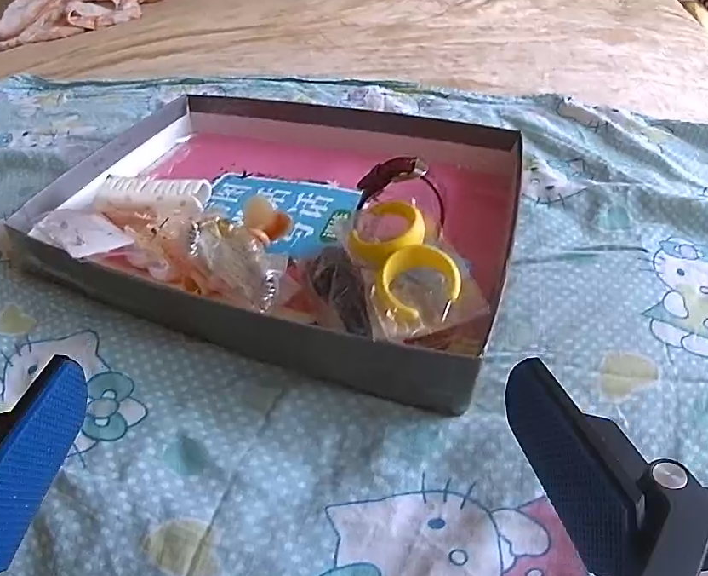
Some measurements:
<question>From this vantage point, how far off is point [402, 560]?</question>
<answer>About 190 mm.</answer>
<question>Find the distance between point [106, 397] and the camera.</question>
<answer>About 246 mm.</answer>
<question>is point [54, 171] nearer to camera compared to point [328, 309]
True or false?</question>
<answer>False.</answer>
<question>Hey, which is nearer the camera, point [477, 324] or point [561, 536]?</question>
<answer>Point [561, 536].</answer>
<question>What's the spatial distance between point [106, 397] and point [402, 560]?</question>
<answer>About 165 mm.</answer>
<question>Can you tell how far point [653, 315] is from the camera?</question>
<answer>About 264 mm.</answer>
